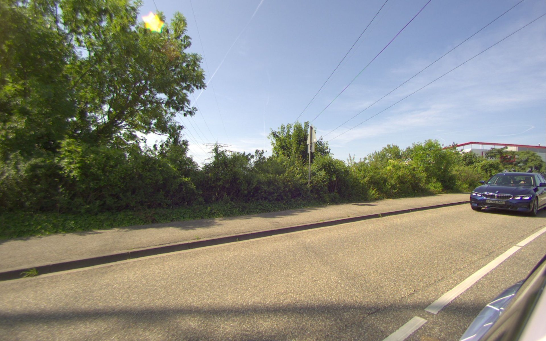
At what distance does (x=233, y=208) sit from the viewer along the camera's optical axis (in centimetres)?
835

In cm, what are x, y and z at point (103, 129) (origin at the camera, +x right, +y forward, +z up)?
(-594, 1012, 129)

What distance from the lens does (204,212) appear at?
25.9 ft

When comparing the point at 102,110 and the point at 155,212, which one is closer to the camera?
the point at 155,212

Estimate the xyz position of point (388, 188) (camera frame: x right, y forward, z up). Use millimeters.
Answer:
(5943, 14079, -1038)

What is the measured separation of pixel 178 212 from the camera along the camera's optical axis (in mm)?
7568

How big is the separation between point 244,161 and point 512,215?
901 cm

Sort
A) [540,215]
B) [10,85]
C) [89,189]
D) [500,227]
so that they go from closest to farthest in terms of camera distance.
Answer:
[89,189] → [500,227] → [10,85] → [540,215]

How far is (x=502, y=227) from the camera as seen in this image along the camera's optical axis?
728 cm

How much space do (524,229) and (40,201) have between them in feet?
38.0

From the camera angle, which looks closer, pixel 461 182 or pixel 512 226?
pixel 512 226

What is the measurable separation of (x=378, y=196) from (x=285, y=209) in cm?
584

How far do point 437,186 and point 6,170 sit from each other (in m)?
20.1

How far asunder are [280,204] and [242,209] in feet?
5.16

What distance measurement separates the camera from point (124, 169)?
697 cm

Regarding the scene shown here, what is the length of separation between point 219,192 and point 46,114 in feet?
16.8

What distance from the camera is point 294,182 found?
10.6 m

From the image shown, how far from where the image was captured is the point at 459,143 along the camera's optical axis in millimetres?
40117

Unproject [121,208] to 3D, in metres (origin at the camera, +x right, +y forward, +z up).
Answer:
(-3.84, 7.33, -1.03)

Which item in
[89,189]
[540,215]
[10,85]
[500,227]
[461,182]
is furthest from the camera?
[461,182]

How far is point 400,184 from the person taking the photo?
51.9ft

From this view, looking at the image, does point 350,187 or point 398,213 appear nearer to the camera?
point 398,213

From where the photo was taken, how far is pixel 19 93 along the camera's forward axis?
8.23 m
